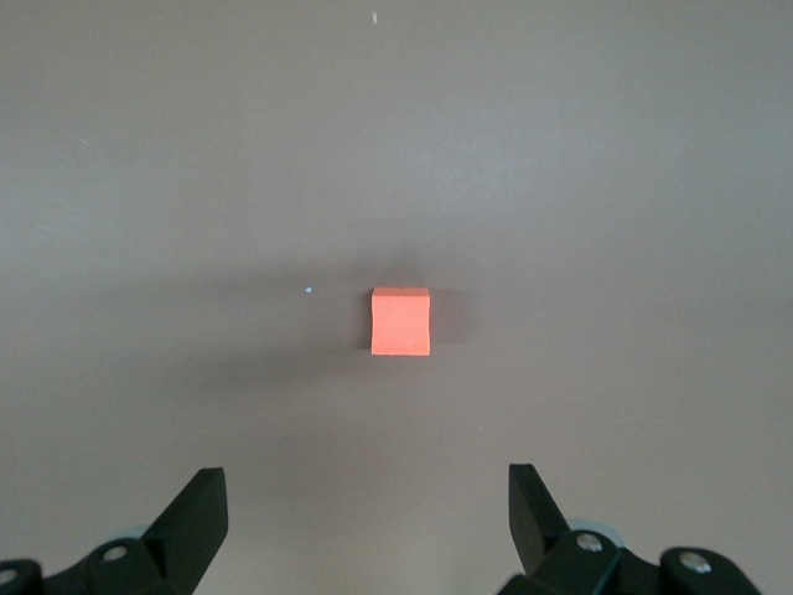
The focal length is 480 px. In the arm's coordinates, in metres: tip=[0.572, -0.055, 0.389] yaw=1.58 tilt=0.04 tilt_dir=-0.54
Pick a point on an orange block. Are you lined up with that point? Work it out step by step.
Orange block: pixel (400, 309)
Where the gripper would land: (392, 308)
Offset right in the image ≈ 0.009 m
Offset up in the image ≈ -0.001 m
Image right, in the arm's axes = (cos(yaw), sin(yaw)) = (cos(1.58), sin(1.58)) = (-0.009, 1.000)
Image up, in the arm's axes = (-sin(yaw), cos(yaw)) = (-1.000, -0.009)
Move = offset right × image right + offset up × image up = 0.009 × (-0.009, 1.000) + (-0.001) × (-1.000, -0.009) = (0.001, 0.009) m
Goal = tip + move = (0.572, -0.055) + (0.001, 0.009) = (0.573, -0.046) m
Distance to move = √(0.001² + 0.009²) = 0.009 m
Lined up (within 0.02 m)? 0.009 < 0.02, so yes
